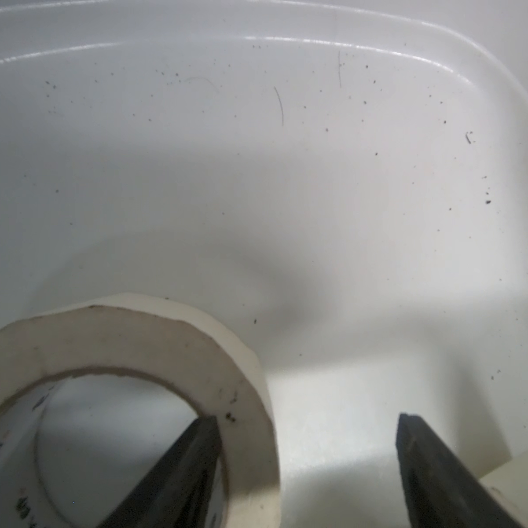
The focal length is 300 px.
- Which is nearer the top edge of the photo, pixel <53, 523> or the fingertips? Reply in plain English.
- The fingertips are closer to the top edge than pixel <53, 523>.
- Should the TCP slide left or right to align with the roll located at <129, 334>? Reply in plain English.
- From what I can see, left.
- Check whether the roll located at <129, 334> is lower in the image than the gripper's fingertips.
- No.
